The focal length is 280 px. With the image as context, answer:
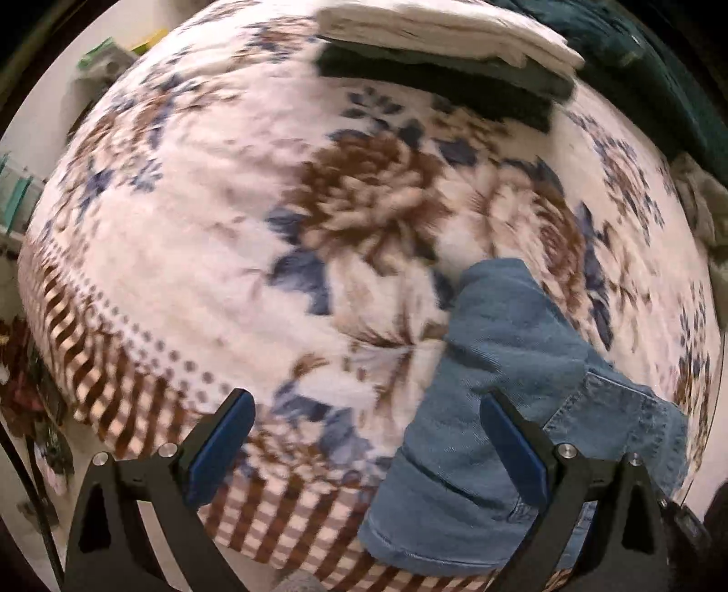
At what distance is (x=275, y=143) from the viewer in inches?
8.58

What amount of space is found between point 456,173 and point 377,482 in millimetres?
266

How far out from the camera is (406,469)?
15.8 centimetres

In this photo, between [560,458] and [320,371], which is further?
[320,371]

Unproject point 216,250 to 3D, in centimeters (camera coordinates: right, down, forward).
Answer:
(-12.2, -4.6, 20.4)

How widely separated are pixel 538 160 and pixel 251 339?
0.328 m

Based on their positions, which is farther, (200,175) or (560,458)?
(200,175)

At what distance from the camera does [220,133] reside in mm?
221

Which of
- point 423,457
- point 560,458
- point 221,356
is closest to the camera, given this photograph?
point 560,458

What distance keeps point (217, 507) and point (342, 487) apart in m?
0.120

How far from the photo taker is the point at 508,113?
0.230 m

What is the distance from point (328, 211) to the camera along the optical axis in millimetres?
209

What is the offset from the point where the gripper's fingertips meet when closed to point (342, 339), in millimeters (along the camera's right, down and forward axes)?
(-15, -11, 68)

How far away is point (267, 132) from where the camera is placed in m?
0.220

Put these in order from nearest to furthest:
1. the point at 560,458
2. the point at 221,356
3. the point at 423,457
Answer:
the point at 560,458
the point at 423,457
the point at 221,356

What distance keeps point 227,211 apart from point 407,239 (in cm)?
15.3

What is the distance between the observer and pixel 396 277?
20.7 centimetres

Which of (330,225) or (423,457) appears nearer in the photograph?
(423,457)

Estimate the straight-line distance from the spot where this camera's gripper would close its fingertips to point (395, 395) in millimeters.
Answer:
74

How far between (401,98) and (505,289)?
0.716 ft

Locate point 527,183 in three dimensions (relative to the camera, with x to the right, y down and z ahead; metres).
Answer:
(0.160, -0.121, 0.220)

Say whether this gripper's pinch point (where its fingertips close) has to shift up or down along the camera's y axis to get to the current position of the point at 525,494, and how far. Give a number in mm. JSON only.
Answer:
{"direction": "down", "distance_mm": 22}

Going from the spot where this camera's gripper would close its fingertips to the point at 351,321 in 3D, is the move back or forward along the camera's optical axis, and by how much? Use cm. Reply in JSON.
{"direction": "forward", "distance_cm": 7.0}

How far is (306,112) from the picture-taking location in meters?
0.224

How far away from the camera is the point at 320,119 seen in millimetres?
222

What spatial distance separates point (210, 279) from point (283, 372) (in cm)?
9.6

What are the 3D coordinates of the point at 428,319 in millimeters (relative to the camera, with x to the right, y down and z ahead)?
(48, 10, 204)
